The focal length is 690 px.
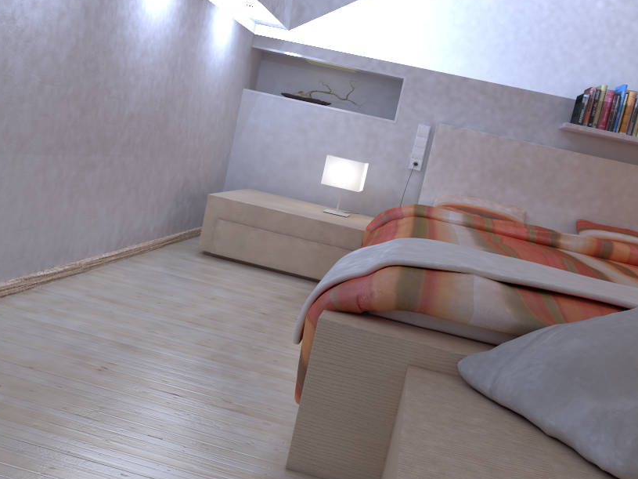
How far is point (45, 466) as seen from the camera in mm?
1375

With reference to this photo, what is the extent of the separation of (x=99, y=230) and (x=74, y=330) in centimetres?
87

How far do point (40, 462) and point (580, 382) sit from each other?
1054 millimetres

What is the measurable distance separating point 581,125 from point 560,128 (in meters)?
0.22

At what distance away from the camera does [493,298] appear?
1578 mm

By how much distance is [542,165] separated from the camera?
4.22m

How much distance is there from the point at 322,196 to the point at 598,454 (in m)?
3.51

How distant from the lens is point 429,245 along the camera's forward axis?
198 centimetres

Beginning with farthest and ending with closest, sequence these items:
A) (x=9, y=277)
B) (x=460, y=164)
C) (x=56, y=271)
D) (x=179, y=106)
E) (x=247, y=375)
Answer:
(x=460, y=164) → (x=179, y=106) → (x=56, y=271) → (x=9, y=277) → (x=247, y=375)

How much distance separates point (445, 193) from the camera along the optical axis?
14.2 ft

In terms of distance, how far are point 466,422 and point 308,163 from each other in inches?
135

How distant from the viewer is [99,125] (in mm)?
2749

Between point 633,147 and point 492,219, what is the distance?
133cm

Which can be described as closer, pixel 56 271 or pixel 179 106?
pixel 56 271

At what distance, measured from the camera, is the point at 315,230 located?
143 inches

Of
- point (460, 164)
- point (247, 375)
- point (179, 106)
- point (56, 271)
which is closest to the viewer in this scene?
point (247, 375)

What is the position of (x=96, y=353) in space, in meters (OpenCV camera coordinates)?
(-0.64, 0.33, 2.02)

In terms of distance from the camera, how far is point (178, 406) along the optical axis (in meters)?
1.78

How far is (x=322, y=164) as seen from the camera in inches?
179

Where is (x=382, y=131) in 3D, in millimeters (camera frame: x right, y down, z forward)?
(408, -695, 4451)

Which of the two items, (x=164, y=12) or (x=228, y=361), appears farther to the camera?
(x=164, y=12)

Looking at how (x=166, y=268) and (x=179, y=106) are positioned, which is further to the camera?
(x=179, y=106)

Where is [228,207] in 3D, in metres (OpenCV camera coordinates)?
(-0.48, -0.17, 3.70)
